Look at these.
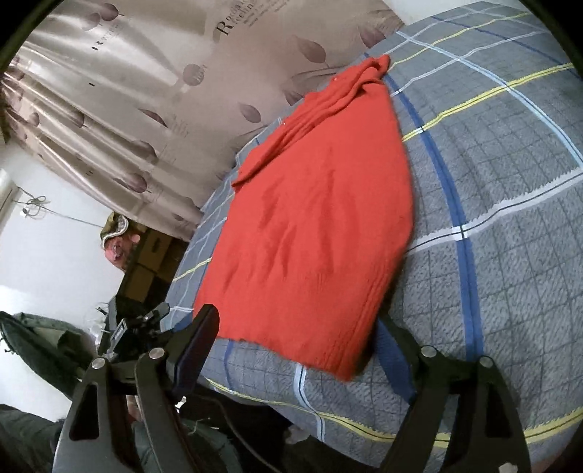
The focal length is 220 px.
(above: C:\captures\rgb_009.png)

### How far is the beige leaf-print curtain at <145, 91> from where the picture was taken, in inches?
The z-distance from the camera to the beige leaf-print curtain at <145, 91> is 19.3 in.

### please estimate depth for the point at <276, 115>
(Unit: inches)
Along the camera's viewing axis, the point at <276, 115> is 23.3 in out.

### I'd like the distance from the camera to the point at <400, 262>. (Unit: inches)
Along the camera's viewing axis, the point at <400, 262> is 4.6 in out.

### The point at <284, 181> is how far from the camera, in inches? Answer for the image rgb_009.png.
The point at <284, 181> sits 11.7 in from the camera.

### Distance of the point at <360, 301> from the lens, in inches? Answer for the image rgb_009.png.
Along the camera's viewing axis, the point at <360, 301> is 4.5 in out.

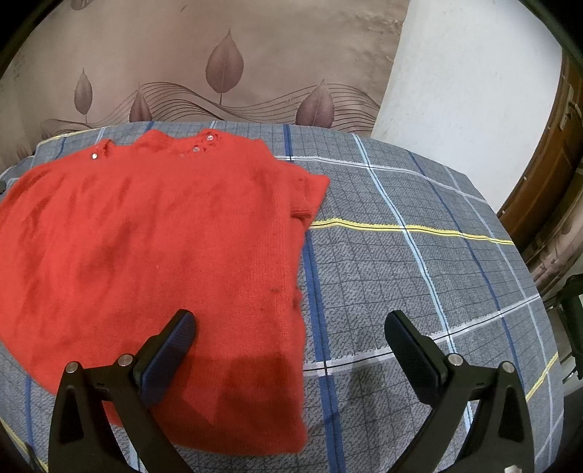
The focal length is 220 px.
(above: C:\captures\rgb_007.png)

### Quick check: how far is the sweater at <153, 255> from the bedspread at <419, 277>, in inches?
The actual distance between the sweater at <153, 255> and the bedspread at <419, 277> is close to 7.8 in.

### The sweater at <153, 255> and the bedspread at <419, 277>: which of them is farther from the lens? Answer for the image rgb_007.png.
Depth comparison of the sweater at <153, 255> and the bedspread at <419, 277>: the farther is the bedspread.

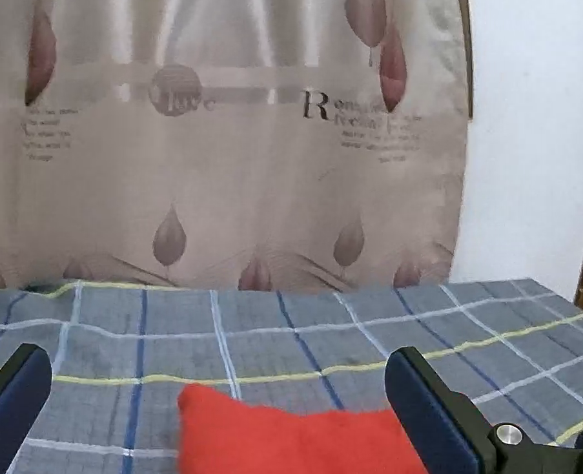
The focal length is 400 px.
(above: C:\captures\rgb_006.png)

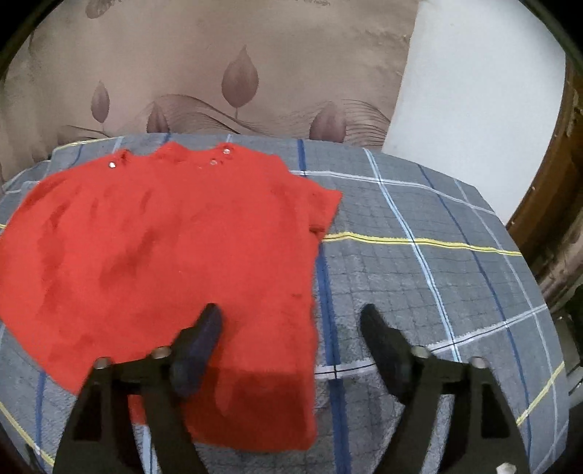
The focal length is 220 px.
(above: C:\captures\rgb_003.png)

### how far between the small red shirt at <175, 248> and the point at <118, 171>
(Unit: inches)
Going straight from the small red shirt at <175, 248> to the point at <118, 171> covers 7.0 in.

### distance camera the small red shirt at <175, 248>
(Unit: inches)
In this image, the depth of the small red shirt at <175, 248> is roughly 5.5 in.

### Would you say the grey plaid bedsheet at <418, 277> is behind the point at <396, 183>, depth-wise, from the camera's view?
No

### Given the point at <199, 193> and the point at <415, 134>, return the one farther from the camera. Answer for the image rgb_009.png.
Comparing how far the point at <199, 193> and the point at <415, 134> are from the camera, the farther is the point at <199, 193>.

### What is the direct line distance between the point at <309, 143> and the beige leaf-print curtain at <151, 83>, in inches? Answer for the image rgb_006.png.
Measured in 3D, the distance from the point at <309, 143> to the beige leaf-print curtain at <151, 83> is 9.7 in.

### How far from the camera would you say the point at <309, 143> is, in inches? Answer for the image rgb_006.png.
Relative to the camera, the point at <309, 143> sits at a depth of 22.7 in.

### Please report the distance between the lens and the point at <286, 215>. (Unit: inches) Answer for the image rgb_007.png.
The distance between the lens and the point at <286, 215> is 5.7 in.

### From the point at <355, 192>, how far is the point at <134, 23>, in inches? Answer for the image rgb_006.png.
Taking depth into account, the point at <355, 192> and the point at <134, 23> are 16.4 in apart.

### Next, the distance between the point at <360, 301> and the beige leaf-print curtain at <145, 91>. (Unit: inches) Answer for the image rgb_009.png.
Straight-line distance, the point at <360, 301> to the beige leaf-print curtain at <145, 91>: 33.1 in.

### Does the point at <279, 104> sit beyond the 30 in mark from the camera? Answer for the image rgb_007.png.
No

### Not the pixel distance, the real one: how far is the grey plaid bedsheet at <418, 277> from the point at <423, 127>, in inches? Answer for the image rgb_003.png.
The grey plaid bedsheet at <418, 277> and the point at <423, 127> are 10.9 in apart.

